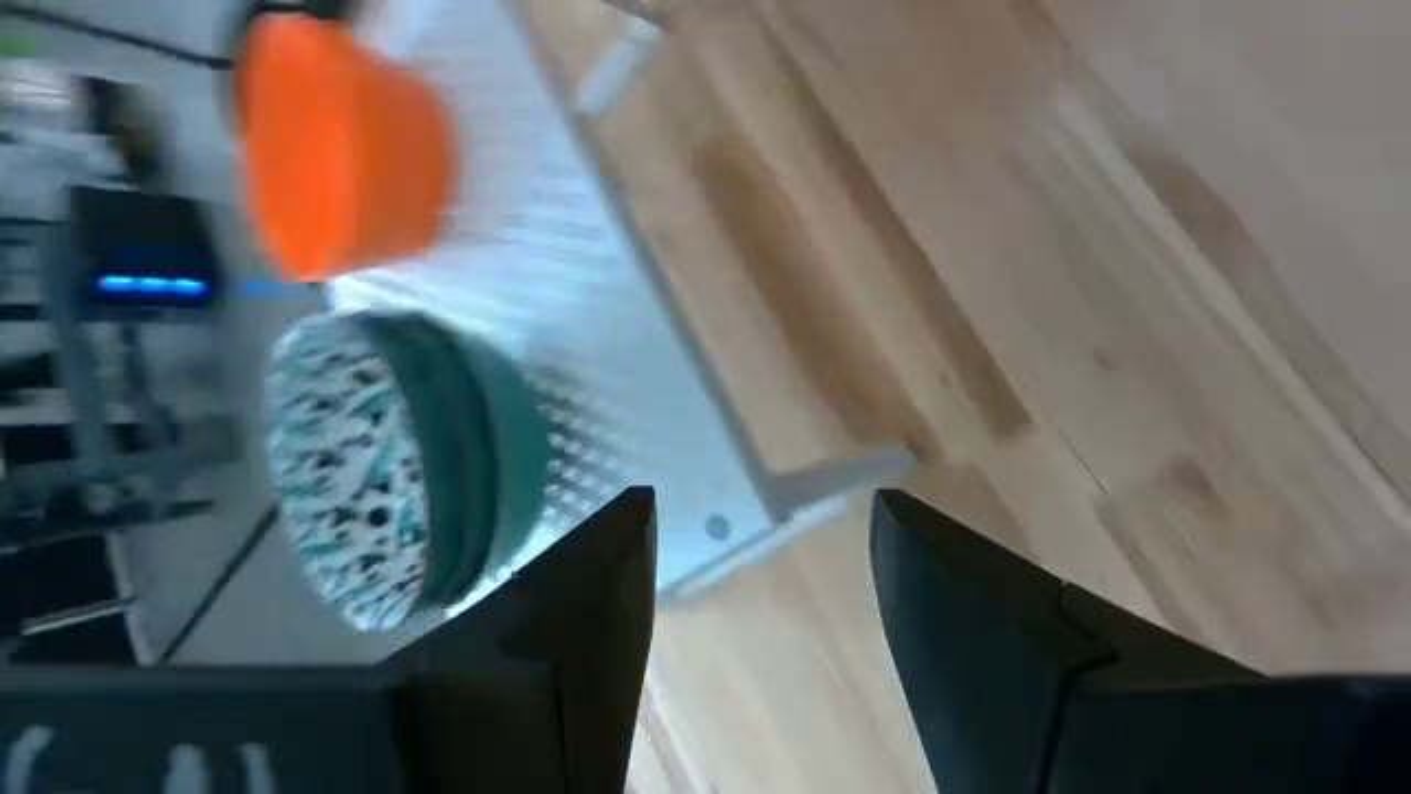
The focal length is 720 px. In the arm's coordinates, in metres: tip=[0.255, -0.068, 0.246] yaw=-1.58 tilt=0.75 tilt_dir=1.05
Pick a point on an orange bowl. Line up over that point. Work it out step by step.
Orange bowl: pixel (342, 144)
Going straight down, the gripper lands at: (1104, 442)
Error right in the picture ≈ -0.247 m
Error up in the picture ≈ 0.126 m
Picture right, in the arm's axes = (cos(yaw), sin(yaw)) = (cos(-1.58), sin(-1.58)) = (-0.009, -1.000)
Picture up, in the arm's axes = (-sin(yaw), cos(yaw)) = (1.000, -0.009)
Move = error right × picture right + error up × picture up = -0.247 × (-0.009, -1.000) + 0.126 × (1.000, -0.009) = (0.128, 0.246) m
Target = tip + move = (0.255, -0.068) + (0.128, 0.246) = (0.383, 0.178) m
Distance to move = √(0.128² + 0.246²) = 0.277 m
Lined up before the move (within 0.02 m)? 0.277 ≥ 0.02, so no
